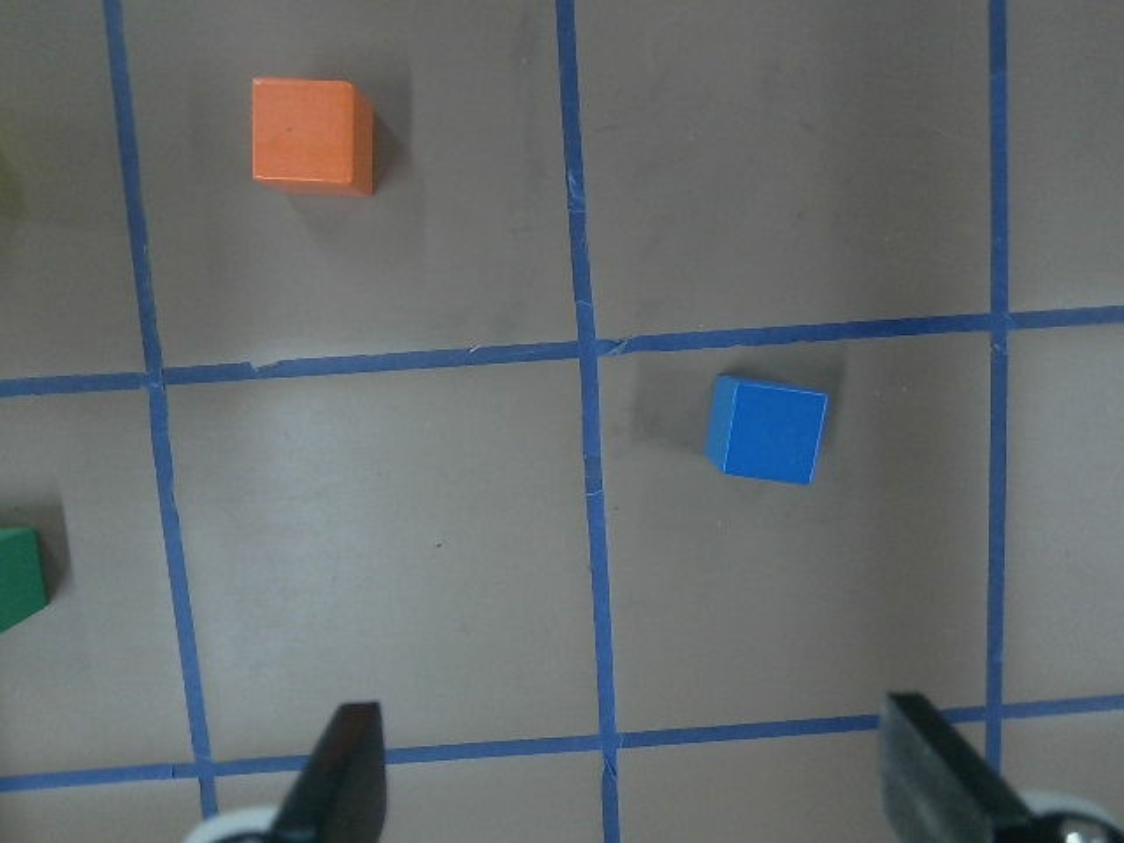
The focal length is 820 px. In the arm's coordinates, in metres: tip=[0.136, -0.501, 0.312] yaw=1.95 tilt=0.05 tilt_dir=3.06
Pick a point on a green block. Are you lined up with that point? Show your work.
Green block: pixel (21, 571)
Spot straight below the gripper: (576, 485)
Offset right in the image ~ -0.311 m
Offset up in the image ~ -0.038 m
Image right, in the arm's axes = (cos(yaw), sin(yaw)) = (cos(1.95), sin(1.95)) = (-0.370, 0.929)
Image up, in the arm's axes = (-sin(yaw), cos(yaw)) = (-0.929, -0.370)
Move = offset right * image right + offset up * image up = -0.311 * (-0.370, 0.929) + (-0.038) * (-0.929, -0.370) = (0.150, -0.275) m
Target = tip + move = (0.136, -0.501) + (0.150, -0.275) = (0.286, -0.776) m
Length of the move = sqrt(0.150**2 + (-0.275)**2) = 0.313 m
Lined up (within 0.02 m)? 0.313 >= 0.02, so no
